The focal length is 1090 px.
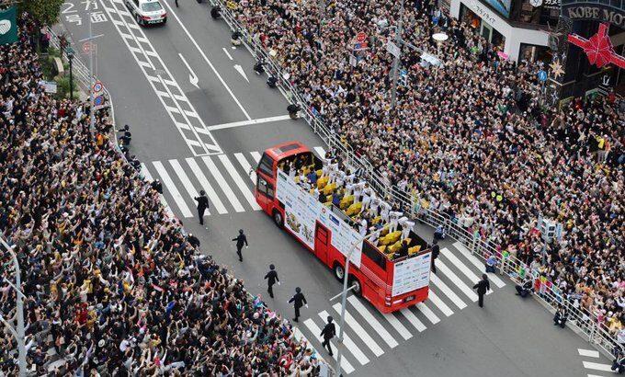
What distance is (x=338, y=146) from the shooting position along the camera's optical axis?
60.3m

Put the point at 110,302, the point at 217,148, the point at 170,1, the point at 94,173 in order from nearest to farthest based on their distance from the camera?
the point at 110,302 → the point at 94,173 → the point at 217,148 → the point at 170,1

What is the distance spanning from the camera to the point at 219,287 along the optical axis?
45438 millimetres

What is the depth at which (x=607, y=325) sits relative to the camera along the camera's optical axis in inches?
1864

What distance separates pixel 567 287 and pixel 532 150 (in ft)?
37.6

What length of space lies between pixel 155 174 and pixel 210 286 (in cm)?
1381

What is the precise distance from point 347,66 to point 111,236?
23.6 m

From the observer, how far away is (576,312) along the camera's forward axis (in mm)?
48969

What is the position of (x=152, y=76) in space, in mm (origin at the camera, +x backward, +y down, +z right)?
(-66312, -6817, -9791)

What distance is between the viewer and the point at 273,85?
216 ft

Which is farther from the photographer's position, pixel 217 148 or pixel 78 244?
pixel 217 148

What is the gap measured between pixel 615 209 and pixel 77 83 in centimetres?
3115

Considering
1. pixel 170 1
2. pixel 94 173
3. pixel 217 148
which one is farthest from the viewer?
pixel 170 1

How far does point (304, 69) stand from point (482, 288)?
21587mm

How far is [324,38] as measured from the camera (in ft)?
223

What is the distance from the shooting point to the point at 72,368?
127 feet

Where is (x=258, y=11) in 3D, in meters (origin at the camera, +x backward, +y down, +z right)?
(-70.25, -11.44, -3.48)

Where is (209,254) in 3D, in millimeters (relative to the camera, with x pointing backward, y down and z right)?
(-52094, 3152, -4959)

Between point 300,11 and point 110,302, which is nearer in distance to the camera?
point 110,302

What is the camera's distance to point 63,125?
2128 inches

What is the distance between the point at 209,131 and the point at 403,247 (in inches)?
721

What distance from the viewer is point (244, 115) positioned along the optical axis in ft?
209

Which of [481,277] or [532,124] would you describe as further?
[532,124]
